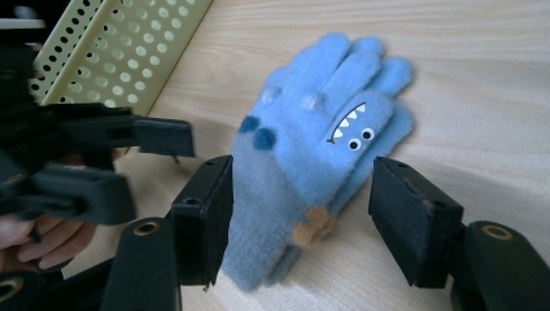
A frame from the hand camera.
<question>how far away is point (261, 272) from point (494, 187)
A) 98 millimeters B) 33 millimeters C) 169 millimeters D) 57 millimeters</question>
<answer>A)</answer>
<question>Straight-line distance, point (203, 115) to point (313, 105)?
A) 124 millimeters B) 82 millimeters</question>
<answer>A)</answer>
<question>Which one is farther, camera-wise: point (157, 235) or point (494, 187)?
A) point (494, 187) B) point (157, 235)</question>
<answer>A)</answer>
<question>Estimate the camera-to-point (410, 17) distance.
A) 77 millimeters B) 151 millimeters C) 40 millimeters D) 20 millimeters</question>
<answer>B)</answer>
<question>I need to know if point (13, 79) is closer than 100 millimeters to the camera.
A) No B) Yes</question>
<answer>A)</answer>
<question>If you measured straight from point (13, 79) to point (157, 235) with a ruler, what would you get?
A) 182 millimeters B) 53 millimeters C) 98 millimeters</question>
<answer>A)</answer>
